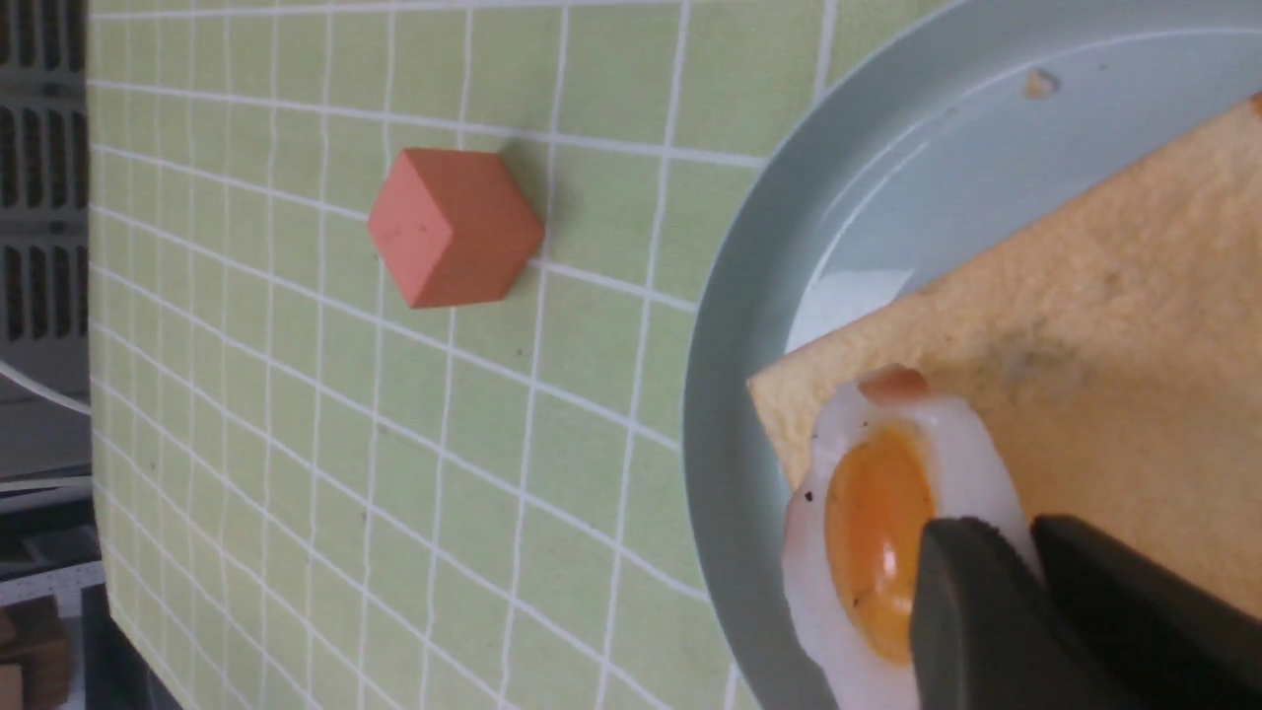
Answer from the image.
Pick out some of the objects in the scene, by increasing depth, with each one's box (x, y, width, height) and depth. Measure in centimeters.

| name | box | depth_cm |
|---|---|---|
| bread slice | [749, 97, 513, 518] | 15.3 |
| blue-gray plate | [683, 0, 579, 710] | 18.6 |
| red block | [368, 149, 176, 159] | 26.5 |

